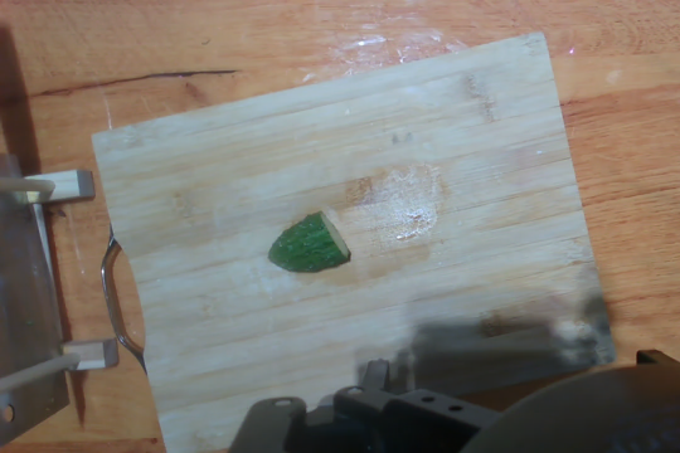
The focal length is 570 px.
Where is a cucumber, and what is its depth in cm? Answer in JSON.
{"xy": [309, 249], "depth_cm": 37.6}
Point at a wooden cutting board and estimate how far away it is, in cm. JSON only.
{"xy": [416, 149], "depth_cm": 40.7}
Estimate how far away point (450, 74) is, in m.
0.41
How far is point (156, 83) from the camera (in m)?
0.42
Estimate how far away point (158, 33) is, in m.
0.42
